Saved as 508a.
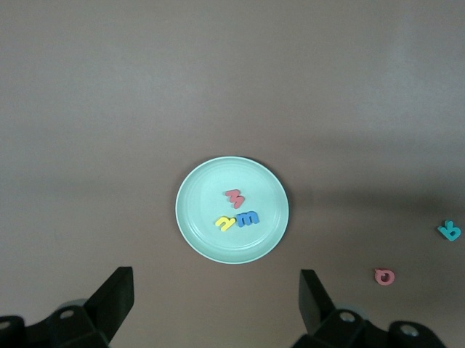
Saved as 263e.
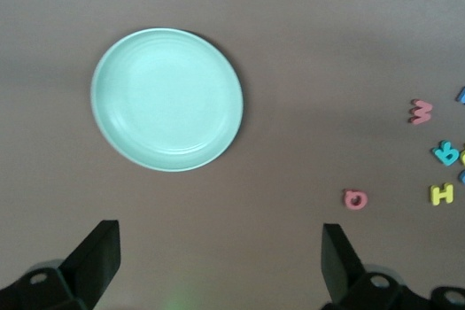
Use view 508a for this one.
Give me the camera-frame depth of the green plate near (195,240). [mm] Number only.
524

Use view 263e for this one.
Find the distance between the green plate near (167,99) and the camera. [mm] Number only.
475

